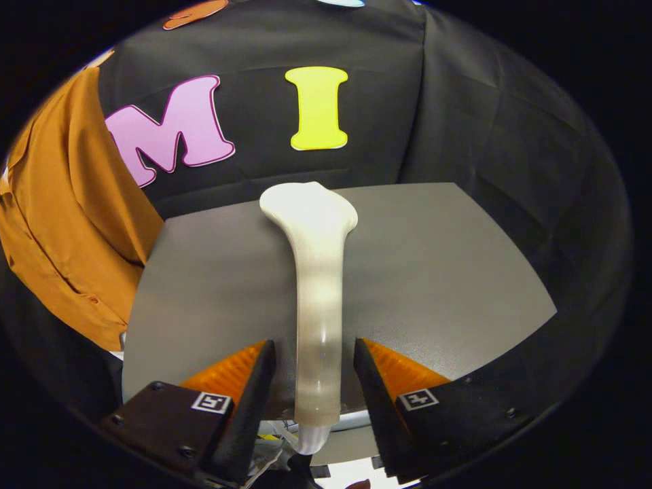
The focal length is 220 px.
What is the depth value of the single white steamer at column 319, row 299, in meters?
0.157m

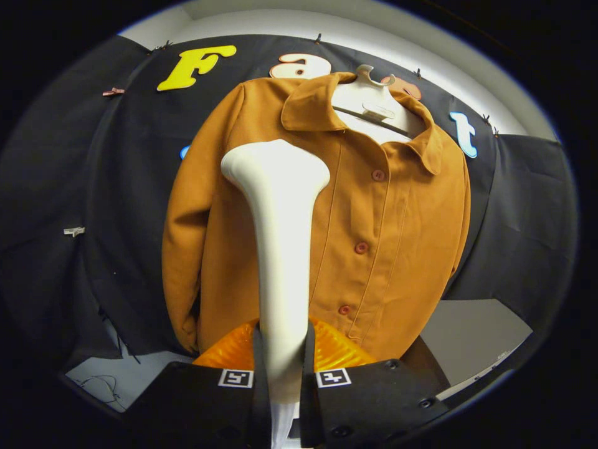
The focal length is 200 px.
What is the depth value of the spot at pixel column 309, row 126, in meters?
0.196m

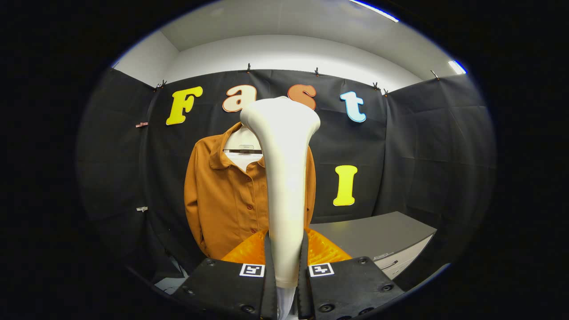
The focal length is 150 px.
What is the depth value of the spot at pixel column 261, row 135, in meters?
0.118m

